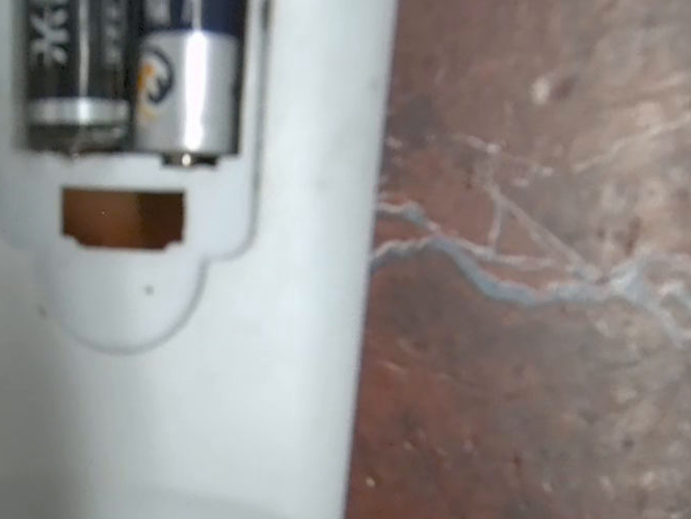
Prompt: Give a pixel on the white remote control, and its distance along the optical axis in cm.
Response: (134,475), 7 cm

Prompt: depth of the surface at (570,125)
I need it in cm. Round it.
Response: 9 cm

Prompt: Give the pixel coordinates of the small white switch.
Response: No small white switch in view

